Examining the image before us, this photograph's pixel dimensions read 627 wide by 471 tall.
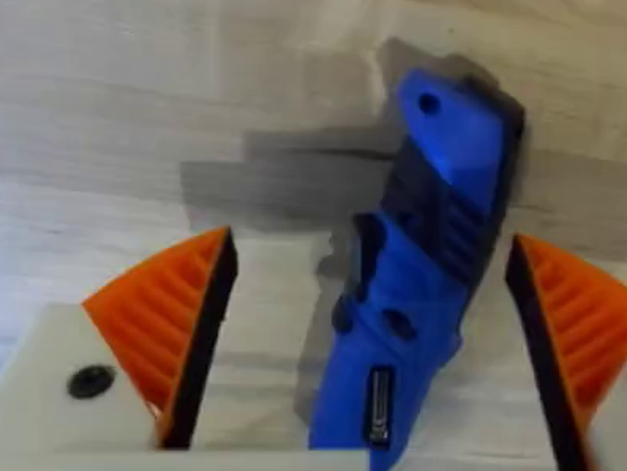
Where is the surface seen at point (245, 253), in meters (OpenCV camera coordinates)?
(-0.029, 0.008, 0.253)

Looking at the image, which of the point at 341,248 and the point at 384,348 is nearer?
the point at 384,348

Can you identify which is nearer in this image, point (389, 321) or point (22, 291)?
point (389, 321)

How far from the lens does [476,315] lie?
0.27 meters

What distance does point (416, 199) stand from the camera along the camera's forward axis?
0.655 ft

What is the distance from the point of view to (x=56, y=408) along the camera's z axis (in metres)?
0.14

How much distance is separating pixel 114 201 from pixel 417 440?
19.9 cm

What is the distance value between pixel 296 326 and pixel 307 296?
1.8 centimetres

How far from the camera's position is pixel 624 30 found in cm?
19.8

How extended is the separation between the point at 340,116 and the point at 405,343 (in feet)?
0.30

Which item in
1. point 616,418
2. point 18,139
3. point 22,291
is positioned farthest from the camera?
point 22,291

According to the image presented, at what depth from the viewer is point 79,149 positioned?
0.757ft

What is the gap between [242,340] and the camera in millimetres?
278

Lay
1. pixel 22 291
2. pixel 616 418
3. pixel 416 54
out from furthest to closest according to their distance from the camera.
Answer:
pixel 22 291 → pixel 416 54 → pixel 616 418

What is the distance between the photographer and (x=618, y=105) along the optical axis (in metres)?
0.21

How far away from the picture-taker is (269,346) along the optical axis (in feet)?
0.92

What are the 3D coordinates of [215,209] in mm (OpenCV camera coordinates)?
(-40, -11, 242)

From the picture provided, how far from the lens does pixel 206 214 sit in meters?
0.24

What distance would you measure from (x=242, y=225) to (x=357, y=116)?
67mm

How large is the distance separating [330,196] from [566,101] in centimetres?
9.9

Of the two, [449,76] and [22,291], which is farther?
[22,291]

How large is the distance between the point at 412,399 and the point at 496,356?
2.49 inches

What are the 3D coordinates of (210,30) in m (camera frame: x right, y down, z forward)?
(-0.036, -0.072, 0.206)
